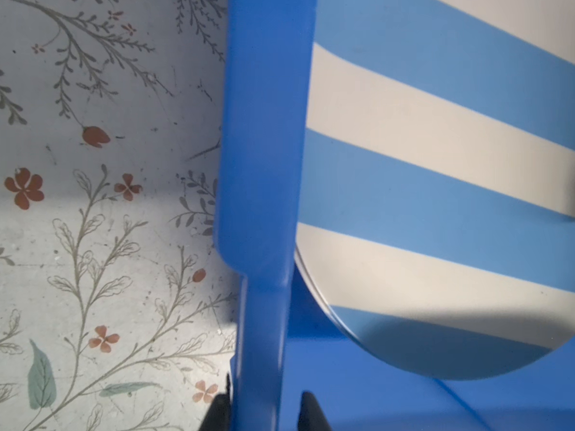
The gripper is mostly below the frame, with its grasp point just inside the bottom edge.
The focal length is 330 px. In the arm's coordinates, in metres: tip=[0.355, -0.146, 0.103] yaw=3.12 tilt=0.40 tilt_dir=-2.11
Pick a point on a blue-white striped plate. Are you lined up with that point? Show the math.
Blue-white striped plate: pixel (491, 104)
Spot straight below the gripper: (260, 414)
Offset right in the picture: about 0.115 m
Offset up in the picture: about 0.096 m
Picture right, in the arm's axes = (cos(yaw), sin(yaw)) = (cos(3.12), sin(3.12)) = (-1.000, 0.022)
Picture up, in the arm's axes = (-sin(yaw), cos(yaw)) = (-0.022, -1.000)
Move = offset right * picture right + offset up * picture up = 0.115 * (-1.000, 0.022) + 0.096 * (-0.022, -1.000) = (-0.117, -0.093) m
Target = tip + move = (0.355, -0.146) + (-0.117, -0.093) = (0.238, -0.239) m
Length of the move = sqrt((-0.117)^2 + (-0.093)^2) = 0.149 m
Lined up (within 0.02 m)? 0.149 >= 0.02, so no
